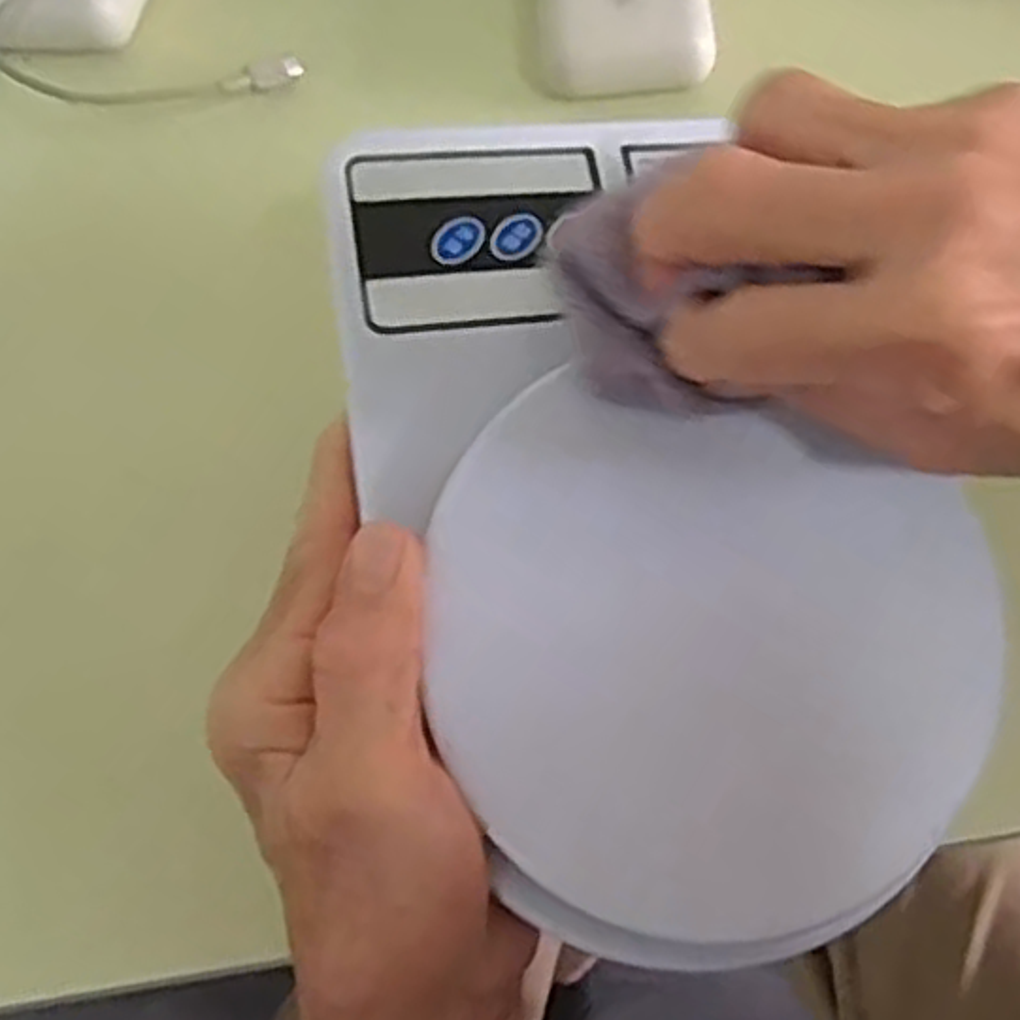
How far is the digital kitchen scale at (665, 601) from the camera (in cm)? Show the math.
Endpoints: (493, 128), (773, 966)
Real size ≈ 22.0 cm
Size in pixels = √((773 − 493)² + (966 − 128)²) = 884 px
Focal length ≈ 1150 px
Depth = focal length × real size / size in pixels = 1150 × 22.0 / 884 = 28.6 cm
